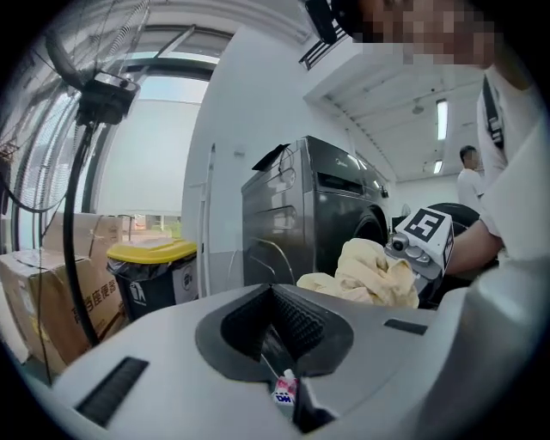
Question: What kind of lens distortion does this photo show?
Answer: Wide-angle fisheye distortion

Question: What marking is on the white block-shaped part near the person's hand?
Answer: A black-and-white square marker pattern

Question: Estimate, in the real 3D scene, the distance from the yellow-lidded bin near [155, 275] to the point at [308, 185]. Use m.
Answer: 0.532m.

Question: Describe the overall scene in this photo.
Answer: A bright indoor room with white walls contains a dark front-loading laundry machine, with a person beside it holding a device near some pale yellow cloth. Cardboard boxes and a dark bin with a yellow lid stand by the windows on the left. Another person in white is in the background on the right.

